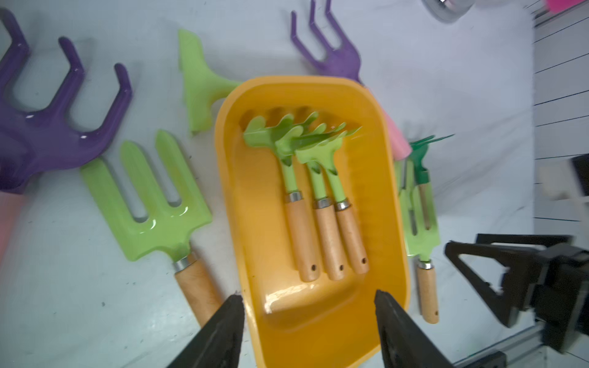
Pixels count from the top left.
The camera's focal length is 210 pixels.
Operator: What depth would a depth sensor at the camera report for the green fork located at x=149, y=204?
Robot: 179 mm
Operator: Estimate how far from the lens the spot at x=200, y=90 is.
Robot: 170 mm
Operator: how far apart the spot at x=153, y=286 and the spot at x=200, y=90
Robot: 165 mm
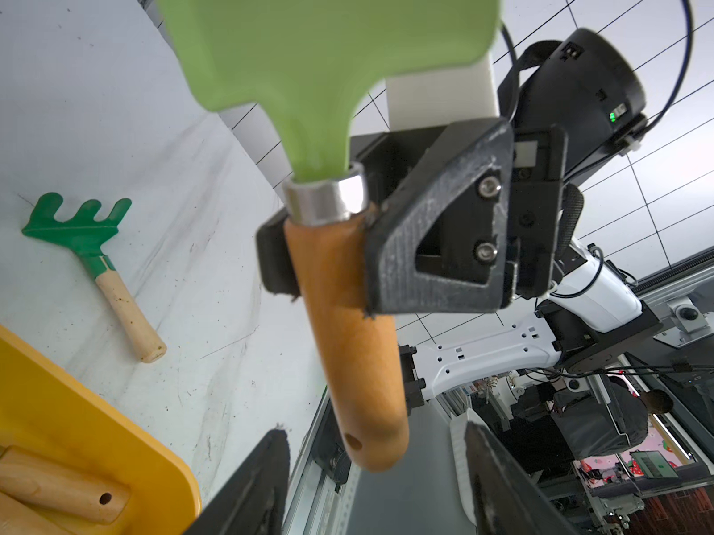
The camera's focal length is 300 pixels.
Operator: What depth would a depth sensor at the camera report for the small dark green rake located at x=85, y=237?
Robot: 288 mm
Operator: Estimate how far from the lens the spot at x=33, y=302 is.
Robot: 247 mm
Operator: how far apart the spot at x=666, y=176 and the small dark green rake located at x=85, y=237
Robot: 914 mm
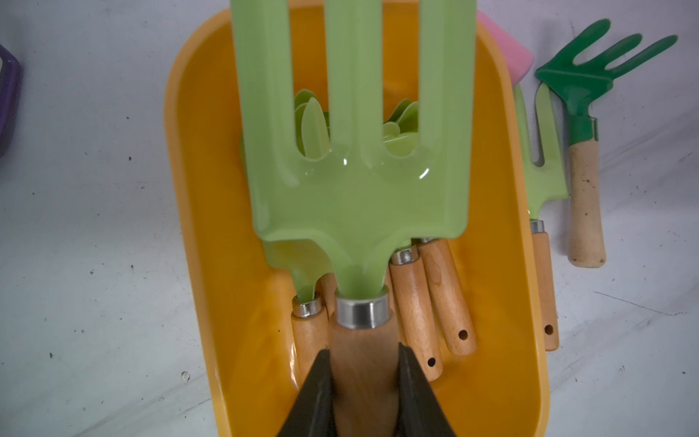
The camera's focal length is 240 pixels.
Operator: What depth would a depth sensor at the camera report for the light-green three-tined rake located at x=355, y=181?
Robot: 70 mm
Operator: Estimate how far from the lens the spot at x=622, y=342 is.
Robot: 211 mm
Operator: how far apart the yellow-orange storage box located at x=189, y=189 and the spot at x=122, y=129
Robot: 103 mm
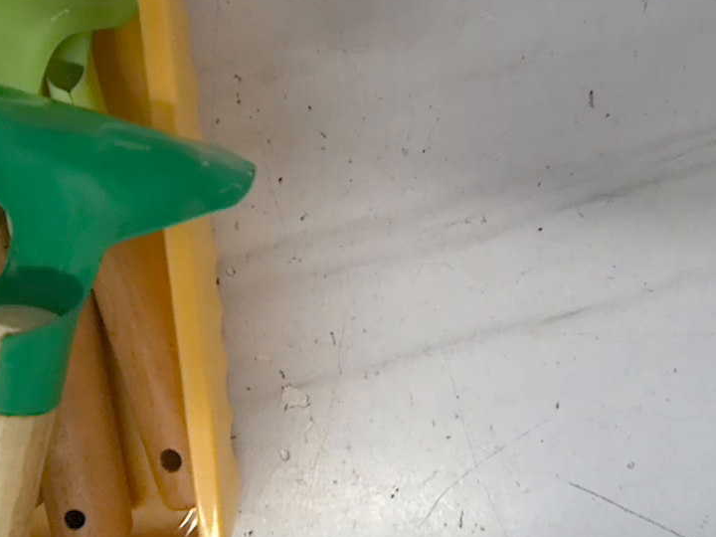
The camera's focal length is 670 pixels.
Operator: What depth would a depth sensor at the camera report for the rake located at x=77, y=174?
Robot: 120 mm
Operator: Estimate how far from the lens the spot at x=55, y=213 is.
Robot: 123 mm
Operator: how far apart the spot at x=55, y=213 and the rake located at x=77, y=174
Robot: 8 mm
